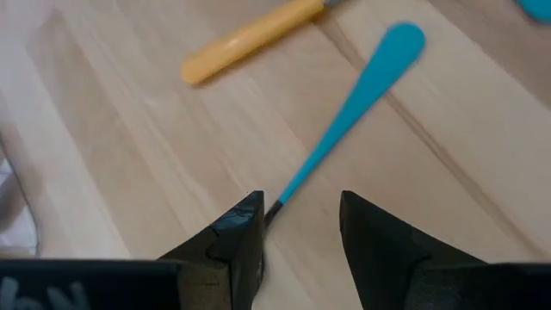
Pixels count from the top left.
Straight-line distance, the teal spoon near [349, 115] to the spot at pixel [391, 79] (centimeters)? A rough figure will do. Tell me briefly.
distance from the teal spoon near [349, 115] to the spot at pixel [391, 79] is roughly 3 centimeters

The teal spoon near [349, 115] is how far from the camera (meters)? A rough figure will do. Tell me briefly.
The estimated depth of the teal spoon near [349, 115] from the camera is 0.14 meters.

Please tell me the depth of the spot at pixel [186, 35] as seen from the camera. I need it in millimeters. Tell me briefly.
The spot at pixel [186, 35] sits 185 millimeters from the camera.

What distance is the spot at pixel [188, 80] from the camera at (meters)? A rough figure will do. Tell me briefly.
From where the picture was taken, the spot at pixel [188, 80] is about 0.18 meters away.

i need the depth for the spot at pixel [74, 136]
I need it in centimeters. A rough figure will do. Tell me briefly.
In this image, the depth of the spot at pixel [74, 136] is roughly 21 centimeters.

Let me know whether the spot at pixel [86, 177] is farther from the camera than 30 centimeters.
no

